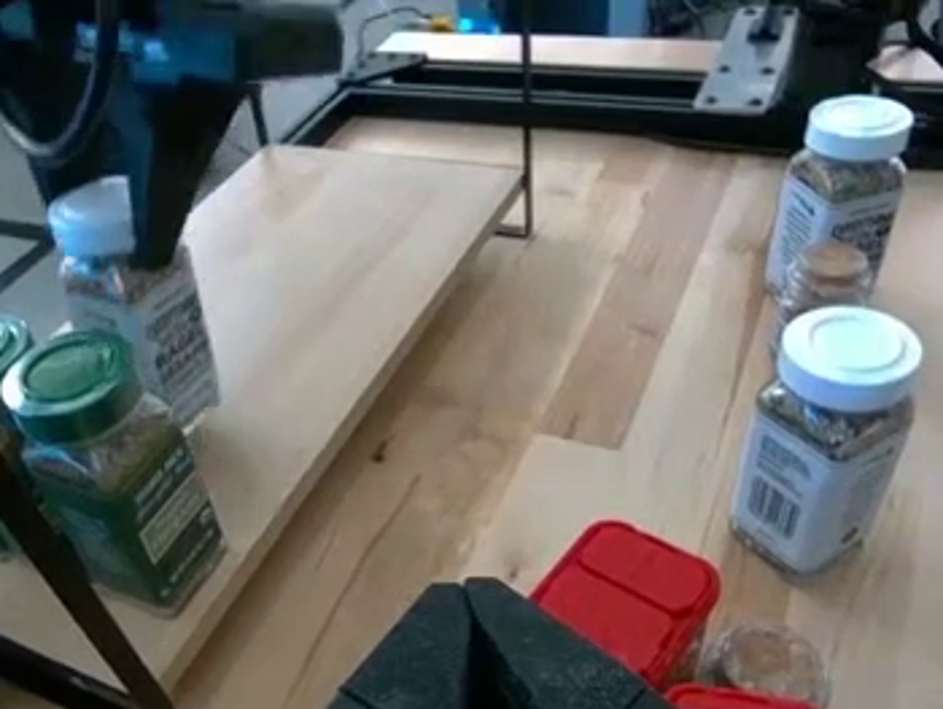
- longest side of the white-lidded jar at [836, 416]: 4 inches
- Euclidean distance the white-lidded jar at [836, 416] to the green-lidded spice jar at [111, 465]: 10 inches
- the green lid at [71, 384] z-depth: 11 inches
- width (the white-lidded jar at [836, 416]): 2 inches
